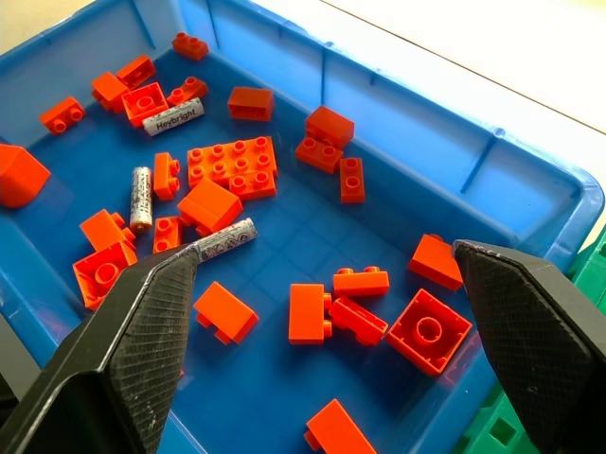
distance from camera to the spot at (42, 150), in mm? 283 millimetres
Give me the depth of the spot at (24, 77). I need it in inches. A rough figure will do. 10 inches
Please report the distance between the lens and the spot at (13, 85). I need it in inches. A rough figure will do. 10 inches
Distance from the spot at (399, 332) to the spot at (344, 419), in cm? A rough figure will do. 5 centimetres
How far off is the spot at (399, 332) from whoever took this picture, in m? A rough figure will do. 0.18 metres
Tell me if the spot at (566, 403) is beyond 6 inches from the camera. No
